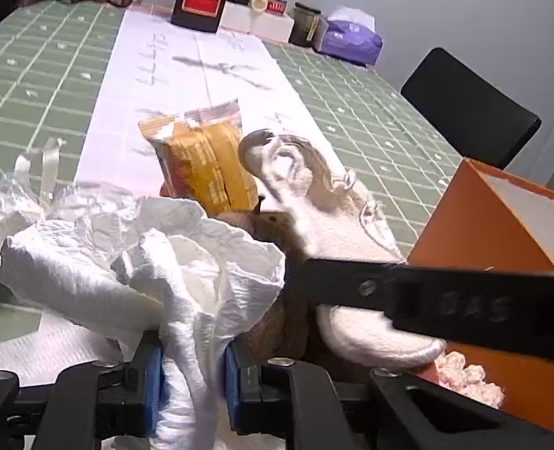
Q1. Would you say the point at (203, 399) lies more than 70 mm from where the camera is?
A1. Yes

Q2. depth of the point at (294, 419)
Give it in millimeters. Digits only.
A2. 82

Q3. What's the depth of the point at (109, 289) in this frame, in millimeters? Digits only.
A3. 138

Q4. How far from the camera would you say the point at (154, 226) is, in millimeters? Digits only.
A4. 156

Q5. Roughly how far is the point at (109, 289) from the point at (294, 419) in the actual scene, in millimeters? Digits only.
A5. 78

